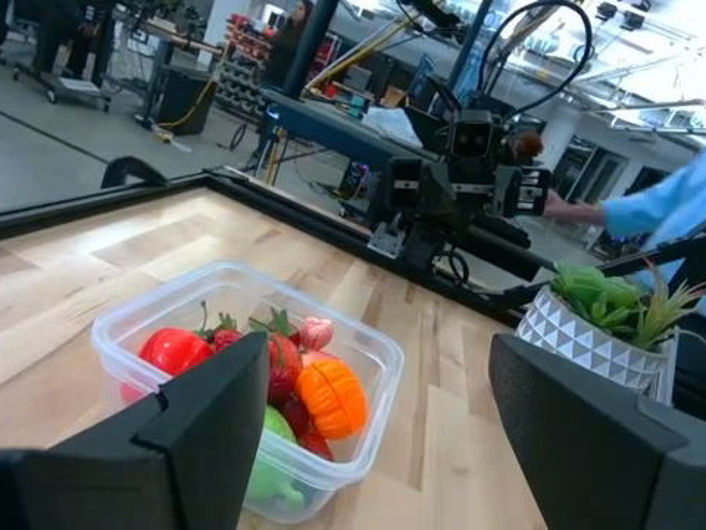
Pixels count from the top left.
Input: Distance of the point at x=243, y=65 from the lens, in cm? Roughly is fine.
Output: around 379 cm
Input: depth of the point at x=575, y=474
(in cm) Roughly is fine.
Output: around 8 cm
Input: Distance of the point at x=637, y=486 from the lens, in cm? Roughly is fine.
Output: around 6 cm
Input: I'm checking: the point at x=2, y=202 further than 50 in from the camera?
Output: yes
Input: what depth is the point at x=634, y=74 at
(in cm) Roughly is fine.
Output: around 403 cm
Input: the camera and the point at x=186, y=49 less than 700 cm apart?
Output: yes
